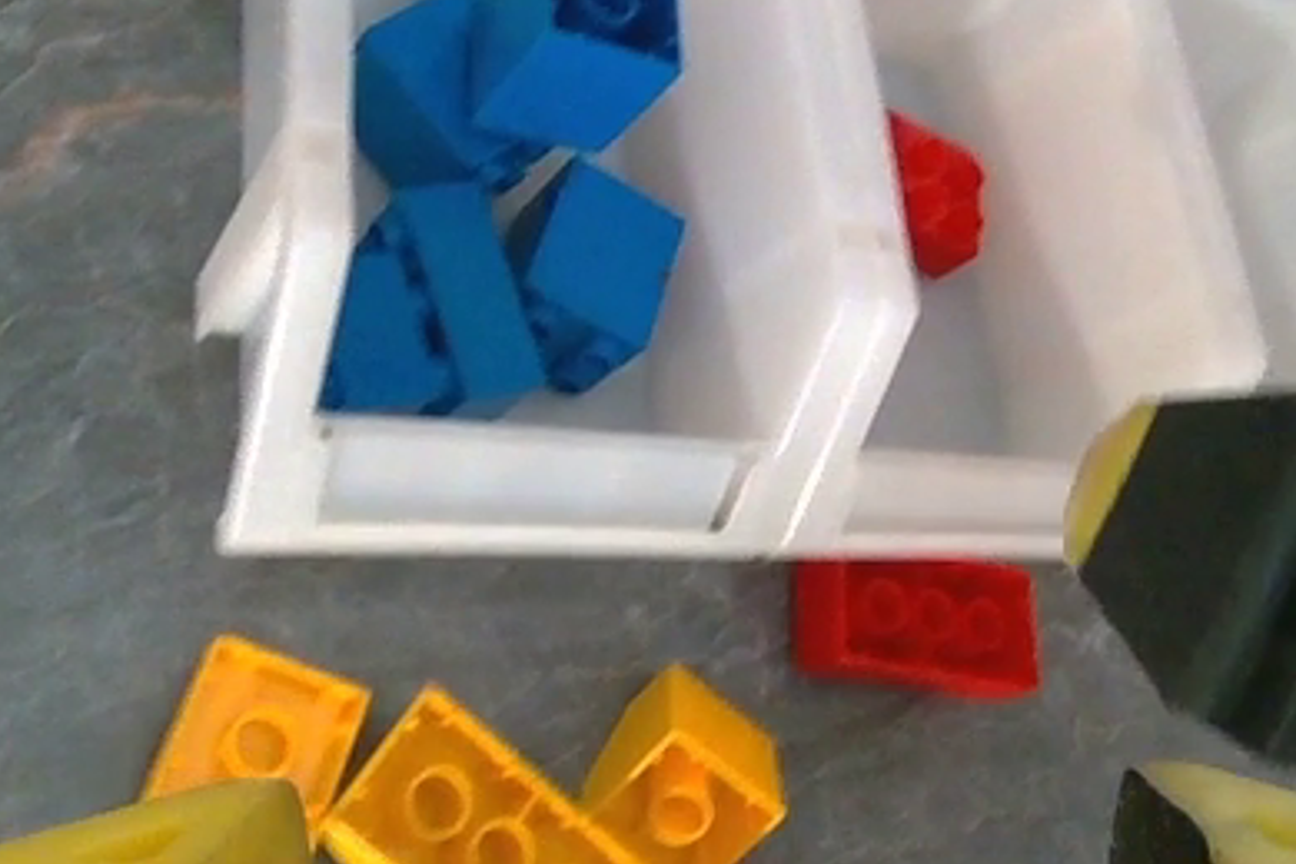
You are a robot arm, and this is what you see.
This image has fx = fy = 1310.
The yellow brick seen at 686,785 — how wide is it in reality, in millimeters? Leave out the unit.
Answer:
39
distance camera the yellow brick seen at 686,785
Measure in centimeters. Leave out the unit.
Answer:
27.2
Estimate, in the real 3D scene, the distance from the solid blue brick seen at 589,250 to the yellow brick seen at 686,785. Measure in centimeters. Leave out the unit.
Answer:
11.7
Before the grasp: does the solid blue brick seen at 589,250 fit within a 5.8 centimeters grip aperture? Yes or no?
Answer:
yes
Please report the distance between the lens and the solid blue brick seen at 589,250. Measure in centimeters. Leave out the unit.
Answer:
29.4
